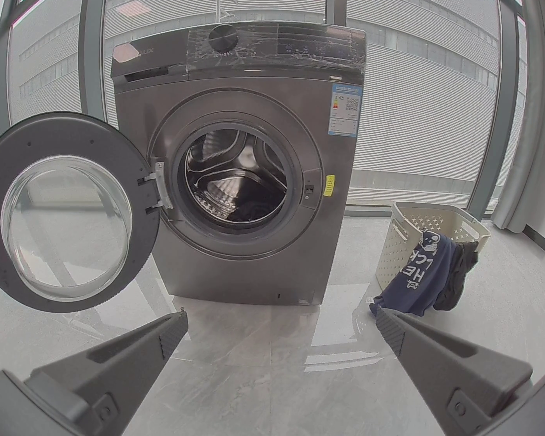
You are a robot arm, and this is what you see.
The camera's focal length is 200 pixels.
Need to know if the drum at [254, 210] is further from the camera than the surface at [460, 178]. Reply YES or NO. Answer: NO
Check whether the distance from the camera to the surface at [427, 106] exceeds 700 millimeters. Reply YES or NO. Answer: YES
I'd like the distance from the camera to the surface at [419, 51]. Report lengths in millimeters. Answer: Approx. 832 millimeters
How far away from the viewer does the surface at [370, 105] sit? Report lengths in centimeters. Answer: Approx. 104.5 centimeters
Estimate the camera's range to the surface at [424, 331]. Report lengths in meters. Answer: Approx. 0.063 meters
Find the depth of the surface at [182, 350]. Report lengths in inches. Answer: Approx. 21.7 inches
